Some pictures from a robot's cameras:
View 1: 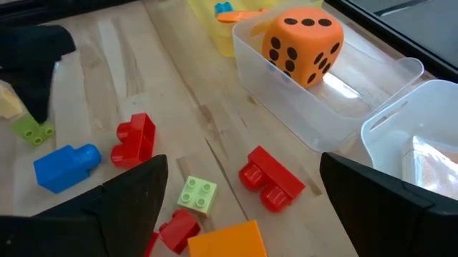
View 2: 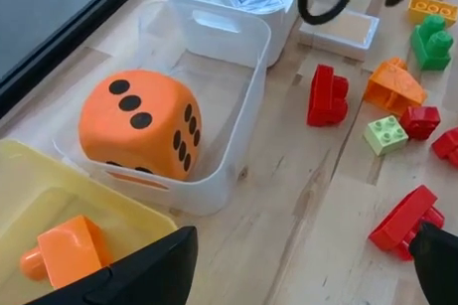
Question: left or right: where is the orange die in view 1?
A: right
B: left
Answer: A: right

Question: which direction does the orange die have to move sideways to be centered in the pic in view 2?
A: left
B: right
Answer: B: right

